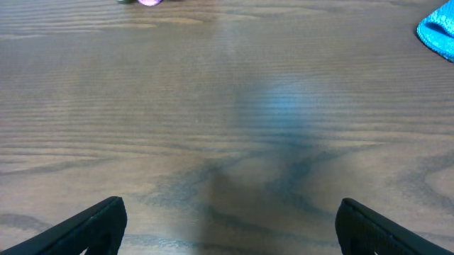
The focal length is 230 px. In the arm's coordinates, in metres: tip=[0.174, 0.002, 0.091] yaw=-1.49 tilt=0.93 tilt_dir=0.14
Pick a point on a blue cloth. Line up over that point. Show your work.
Blue cloth: at (435, 27)
Spot straight below the gripper: (236, 226)
Error right in the picture ≈ 0.223 m
Error up in the picture ≈ 0.203 m
Picture right, in the arm's axes = (cos(yaw), sin(yaw)) = (cos(-1.49), sin(-1.49)) = (0.081, -0.997)
Picture up, in the arm's axes = (-sin(yaw), cos(yaw)) = (0.997, 0.081)
Move = error right × picture right + error up × picture up = 0.223 × (0.081, -0.997) + 0.203 × (0.997, 0.081) = (0.220, -0.206) m
Goal = tip + move = (0.174, 0.002) + (0.220, -0.206) = (0.394, -0.204) m
Length of the move = √(0.220² + (-0.206)²) = 0.301 m
Lined up before the move (within 0.02 m)? 0.301 ≥ 0.02, so no
